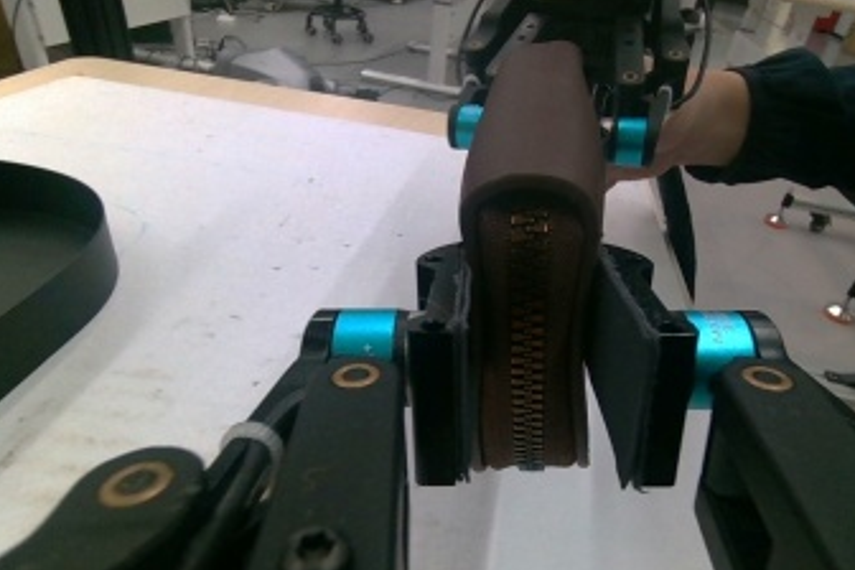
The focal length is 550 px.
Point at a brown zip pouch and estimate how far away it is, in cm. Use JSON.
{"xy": [530, 212], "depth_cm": 9.1}
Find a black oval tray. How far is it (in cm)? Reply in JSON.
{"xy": [29, 260], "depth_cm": 26.3}
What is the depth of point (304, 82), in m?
1.814
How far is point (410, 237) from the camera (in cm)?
33.1
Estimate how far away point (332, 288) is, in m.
0.281
